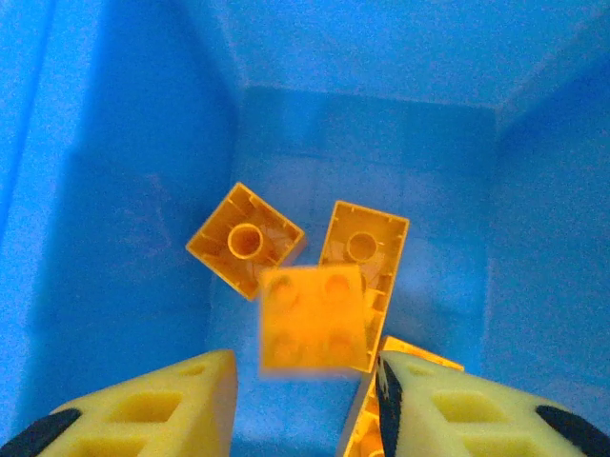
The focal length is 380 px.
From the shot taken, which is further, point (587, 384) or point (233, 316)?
point (233, 316)

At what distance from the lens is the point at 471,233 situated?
0.563 ft

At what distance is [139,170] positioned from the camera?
0.100m

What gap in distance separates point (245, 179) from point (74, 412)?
132 mm

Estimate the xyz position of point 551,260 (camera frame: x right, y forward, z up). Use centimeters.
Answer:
(8.7, 12.9, -1.1)

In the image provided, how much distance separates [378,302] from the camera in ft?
0.491

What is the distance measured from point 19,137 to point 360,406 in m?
0.143

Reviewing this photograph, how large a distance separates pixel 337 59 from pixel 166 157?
84mm

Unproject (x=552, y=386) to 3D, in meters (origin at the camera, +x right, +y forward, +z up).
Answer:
(0.081, 0.120, -0.051)

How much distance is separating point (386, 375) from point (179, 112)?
98mm

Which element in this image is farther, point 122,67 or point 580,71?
point 580,71

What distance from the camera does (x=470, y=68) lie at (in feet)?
0.480

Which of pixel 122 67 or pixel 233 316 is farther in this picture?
pixel 233 316

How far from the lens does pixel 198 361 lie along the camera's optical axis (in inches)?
3.28

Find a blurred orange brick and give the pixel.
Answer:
(312, 319)

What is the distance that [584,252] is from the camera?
114 millimetres

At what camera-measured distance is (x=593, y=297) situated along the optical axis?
0.354 ft

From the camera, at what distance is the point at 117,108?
87 millimetres
